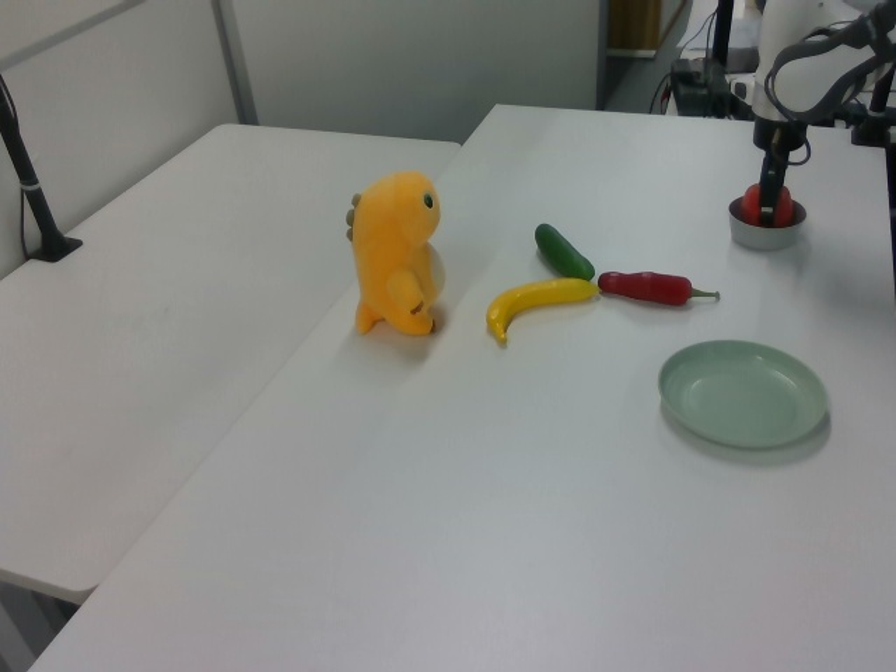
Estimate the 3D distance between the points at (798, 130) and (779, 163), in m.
0.05
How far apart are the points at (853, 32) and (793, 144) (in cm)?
26.1
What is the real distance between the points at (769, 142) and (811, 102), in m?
0.19
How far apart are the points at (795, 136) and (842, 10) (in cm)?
19.0
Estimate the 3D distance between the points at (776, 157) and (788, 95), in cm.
19.4
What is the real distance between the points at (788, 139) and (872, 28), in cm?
26.8
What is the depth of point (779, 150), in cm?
126.3
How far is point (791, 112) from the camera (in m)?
1.10
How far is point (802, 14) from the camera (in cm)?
112.9
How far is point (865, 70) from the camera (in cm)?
101.9
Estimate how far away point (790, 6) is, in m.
1.13
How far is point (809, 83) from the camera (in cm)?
106.3
